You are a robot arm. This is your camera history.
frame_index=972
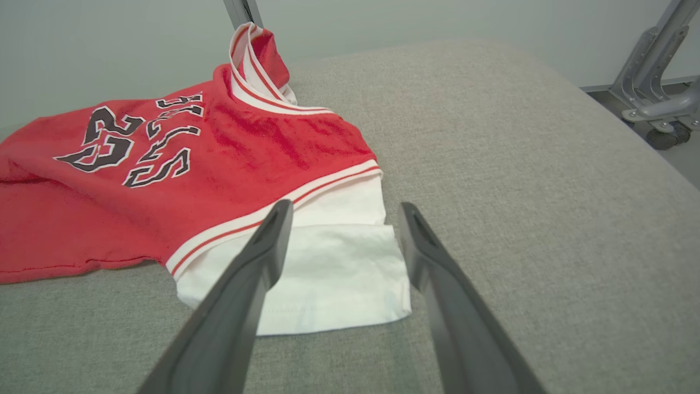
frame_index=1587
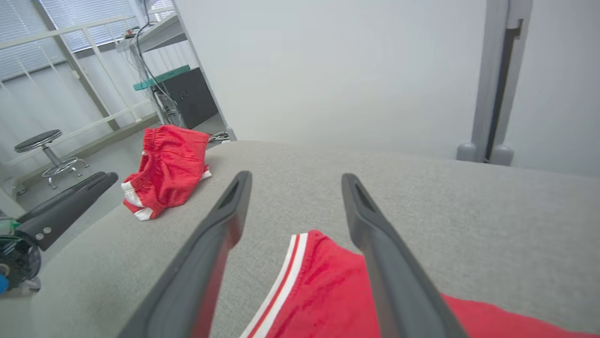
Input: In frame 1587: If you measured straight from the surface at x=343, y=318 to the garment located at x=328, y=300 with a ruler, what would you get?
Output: 1.7 cm
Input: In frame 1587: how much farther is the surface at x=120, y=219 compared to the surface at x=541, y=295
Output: 26.4 cm
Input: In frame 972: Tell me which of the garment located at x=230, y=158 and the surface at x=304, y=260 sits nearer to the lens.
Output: the surface at x=304, y=260
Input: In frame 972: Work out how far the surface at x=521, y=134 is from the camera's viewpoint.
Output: 23.2 cm
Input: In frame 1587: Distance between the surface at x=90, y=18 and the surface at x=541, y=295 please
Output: 372.4 cm
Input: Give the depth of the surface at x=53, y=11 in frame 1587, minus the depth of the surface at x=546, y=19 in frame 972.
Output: 156.2 cm
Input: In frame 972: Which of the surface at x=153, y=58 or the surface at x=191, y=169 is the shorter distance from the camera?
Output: the surface at x=191, y=169
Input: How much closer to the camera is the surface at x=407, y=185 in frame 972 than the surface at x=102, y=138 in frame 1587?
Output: 238.8 cm
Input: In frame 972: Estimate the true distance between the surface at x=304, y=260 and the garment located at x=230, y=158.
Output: 11.5 cm
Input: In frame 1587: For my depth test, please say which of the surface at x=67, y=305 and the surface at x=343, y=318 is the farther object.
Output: the surface at x=67, y=305
